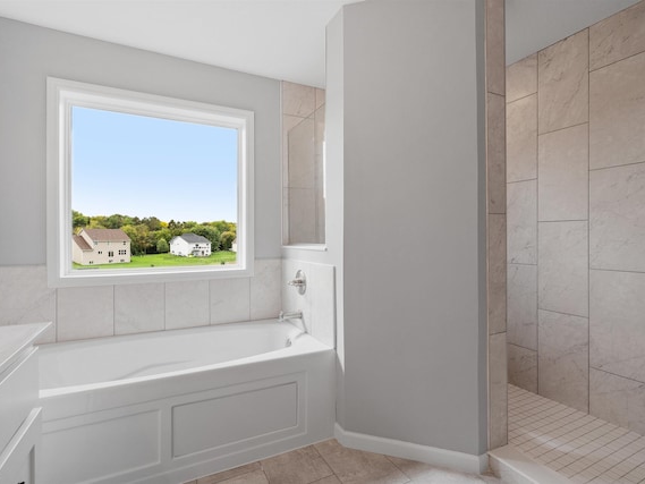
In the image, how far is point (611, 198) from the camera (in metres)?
2.14

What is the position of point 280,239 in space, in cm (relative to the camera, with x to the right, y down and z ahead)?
(-36, -2, 291)

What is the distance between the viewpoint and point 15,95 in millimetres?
2068

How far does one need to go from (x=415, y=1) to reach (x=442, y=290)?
1.53 m

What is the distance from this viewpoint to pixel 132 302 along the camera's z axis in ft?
7.81

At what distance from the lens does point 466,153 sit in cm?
174

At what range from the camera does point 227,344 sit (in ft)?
8.45

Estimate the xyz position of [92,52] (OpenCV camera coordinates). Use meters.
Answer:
(-1.52, -1.25, 2.26)

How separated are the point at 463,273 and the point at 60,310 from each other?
2.43 meters

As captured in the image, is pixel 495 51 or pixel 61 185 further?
pixel 61 185

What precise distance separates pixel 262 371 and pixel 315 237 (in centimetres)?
120

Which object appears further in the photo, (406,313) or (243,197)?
(243,197)

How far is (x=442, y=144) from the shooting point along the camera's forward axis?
5.86ft

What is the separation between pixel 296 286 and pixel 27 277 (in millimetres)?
1679

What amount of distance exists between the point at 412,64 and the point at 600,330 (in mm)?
2020

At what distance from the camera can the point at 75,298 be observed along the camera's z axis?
2220mm

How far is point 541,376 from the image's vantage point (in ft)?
8.29

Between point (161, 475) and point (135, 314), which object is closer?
point (161, 475)

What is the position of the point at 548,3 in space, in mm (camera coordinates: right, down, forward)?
(1320, -1394, 2031)

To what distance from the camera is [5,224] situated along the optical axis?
2.05m

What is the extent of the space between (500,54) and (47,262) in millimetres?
2890
